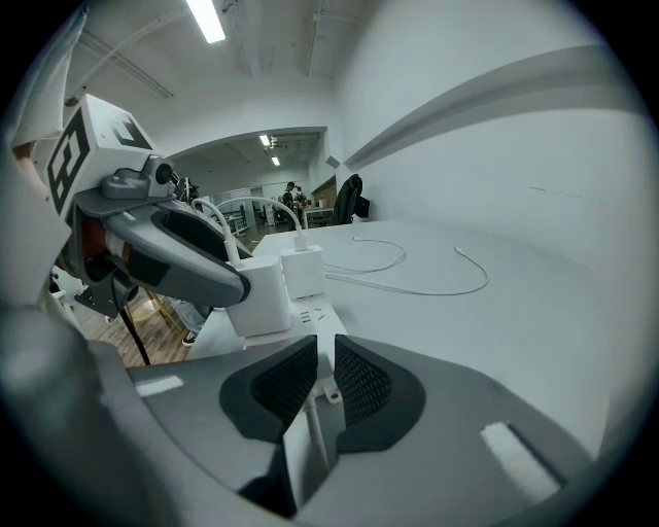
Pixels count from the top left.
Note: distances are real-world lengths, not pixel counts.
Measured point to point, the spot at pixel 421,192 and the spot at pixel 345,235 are 89.0 centimetres apart.
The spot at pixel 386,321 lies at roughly 17.1 centimetres from the camera.
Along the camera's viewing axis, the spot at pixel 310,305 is 16.6 centimetres out.
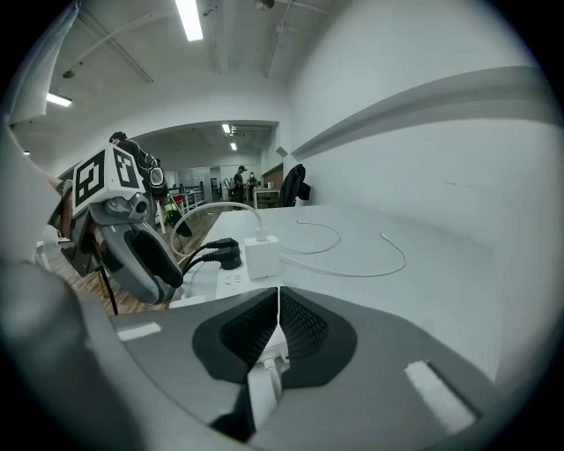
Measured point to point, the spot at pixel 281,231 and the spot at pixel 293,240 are 8.7 centimetres apart.
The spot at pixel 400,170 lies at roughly 68.6 centimetres from the camera.
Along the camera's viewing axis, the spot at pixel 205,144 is 429.6 centimetres out.
